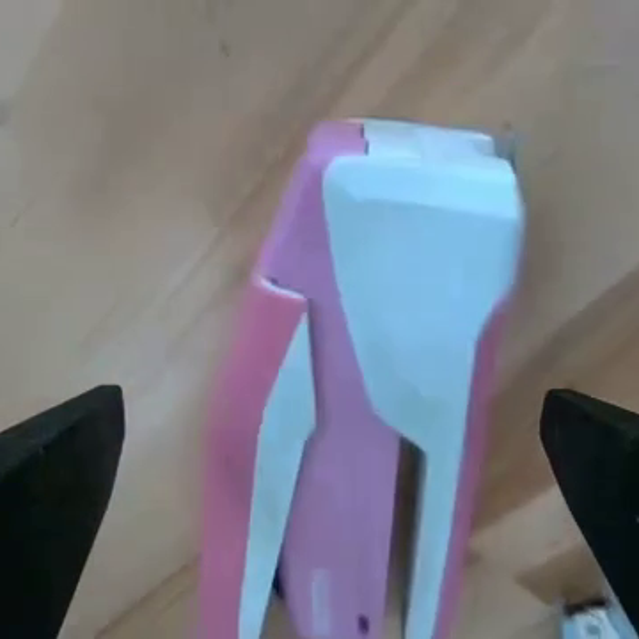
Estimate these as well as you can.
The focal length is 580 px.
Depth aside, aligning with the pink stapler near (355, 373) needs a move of 0.5 centimetres right and 0.4 centimetres up.
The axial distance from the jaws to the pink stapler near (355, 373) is 1.5 centimetres.
